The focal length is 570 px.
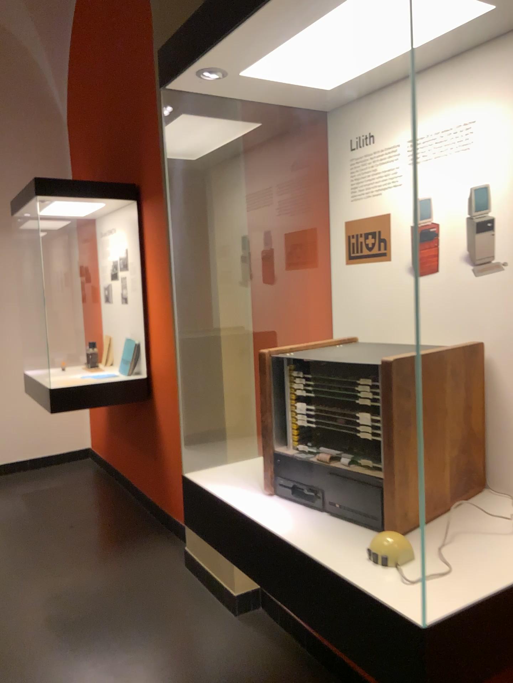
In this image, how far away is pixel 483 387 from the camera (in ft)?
4.68

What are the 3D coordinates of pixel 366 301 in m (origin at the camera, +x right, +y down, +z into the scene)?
(0.34, -0.10, 1.74)

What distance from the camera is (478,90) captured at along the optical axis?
86cm

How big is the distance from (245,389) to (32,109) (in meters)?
3.50

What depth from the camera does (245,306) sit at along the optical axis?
95.4 inches

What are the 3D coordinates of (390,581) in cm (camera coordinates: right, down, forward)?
(24, 44, 102)

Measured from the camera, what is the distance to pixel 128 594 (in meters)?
2.70

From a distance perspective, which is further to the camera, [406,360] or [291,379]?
[291,379]

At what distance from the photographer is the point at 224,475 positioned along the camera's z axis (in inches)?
69.1

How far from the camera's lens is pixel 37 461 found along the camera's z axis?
4.78 meters

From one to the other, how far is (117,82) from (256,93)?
2.51 metres

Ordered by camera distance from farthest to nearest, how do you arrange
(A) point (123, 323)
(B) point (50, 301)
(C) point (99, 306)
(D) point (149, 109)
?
(B) point (50, 301), (C) point (99, 306), (A) point (123, 323), (D) point (149, 109)

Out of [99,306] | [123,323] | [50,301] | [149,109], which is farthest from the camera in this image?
[50,301]

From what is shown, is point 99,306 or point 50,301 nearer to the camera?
point 99,306

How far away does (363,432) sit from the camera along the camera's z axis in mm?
1312

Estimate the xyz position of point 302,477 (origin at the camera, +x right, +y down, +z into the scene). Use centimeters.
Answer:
(11, 35, 138)

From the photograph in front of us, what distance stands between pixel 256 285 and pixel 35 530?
2287mm

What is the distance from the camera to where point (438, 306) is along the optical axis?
4.99 feet

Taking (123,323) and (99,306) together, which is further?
(99,306)

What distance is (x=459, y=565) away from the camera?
106cm

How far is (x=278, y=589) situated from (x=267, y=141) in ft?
5.45

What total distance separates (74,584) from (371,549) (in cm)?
220

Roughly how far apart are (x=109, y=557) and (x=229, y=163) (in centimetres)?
215
